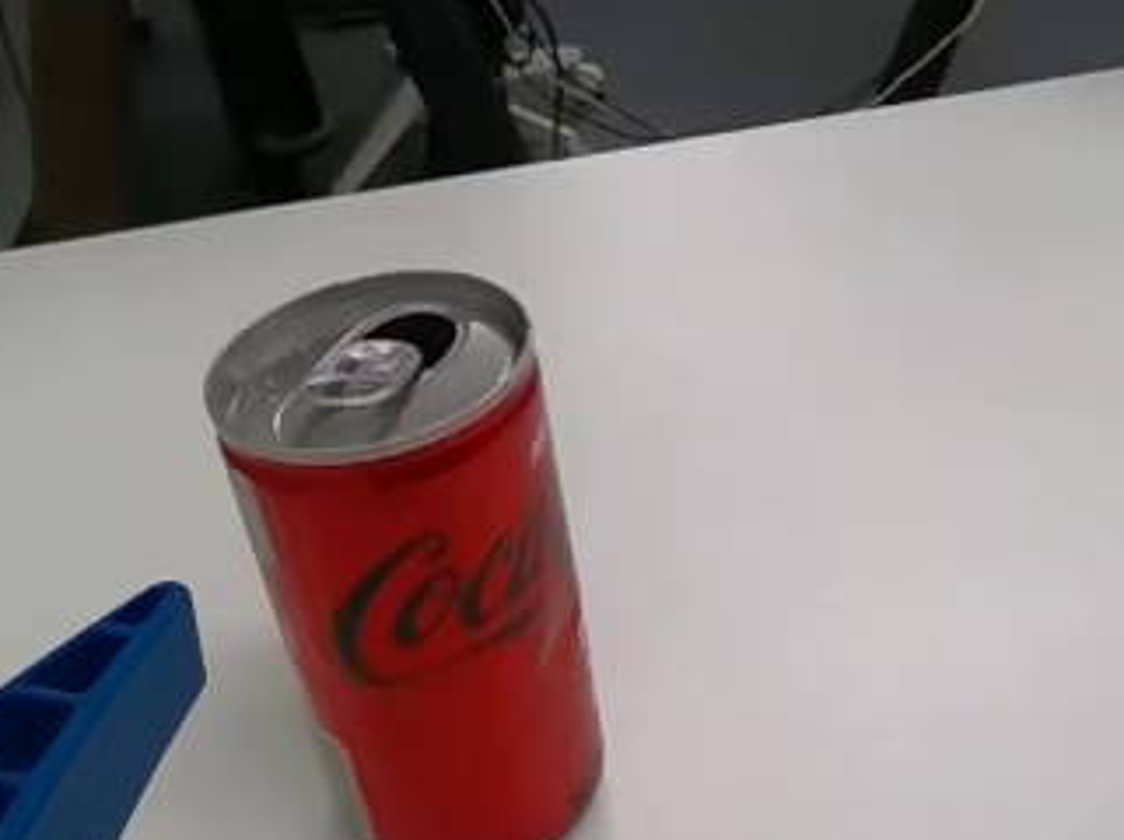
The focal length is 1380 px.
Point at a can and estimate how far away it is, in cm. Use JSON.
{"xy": [411, 582], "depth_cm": 21.0}
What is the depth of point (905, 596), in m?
0.301
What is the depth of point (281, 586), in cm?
21.7
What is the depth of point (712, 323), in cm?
41.0
